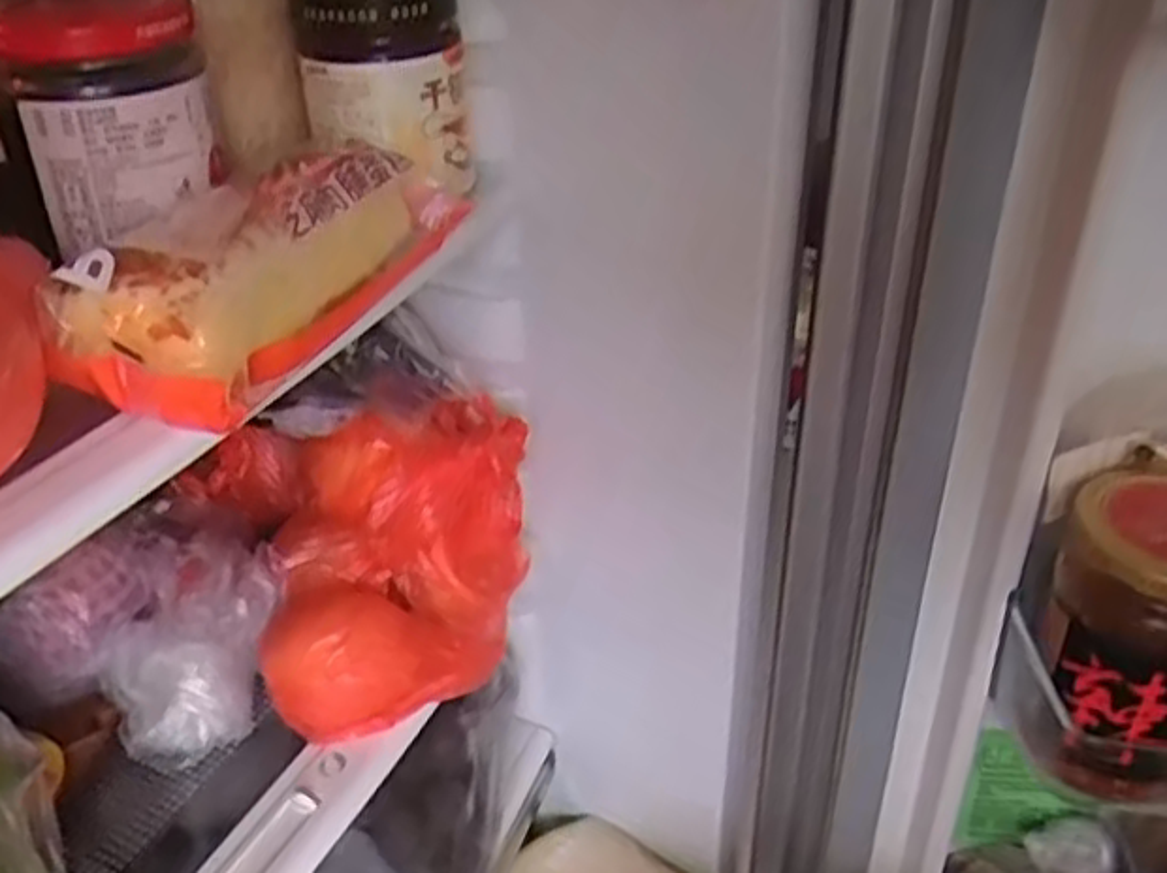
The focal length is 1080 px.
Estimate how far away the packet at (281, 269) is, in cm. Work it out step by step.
Endpoints: (73, 387), (453, 193)
Physical size ≈ 13.2 cm
Size in pixels = √((453 - 73)² + (387 - 193)²) = 427 px
Distance = focal length × physical size / size in pixels = 1080 × 13.2 / 427 = 33.4 cm
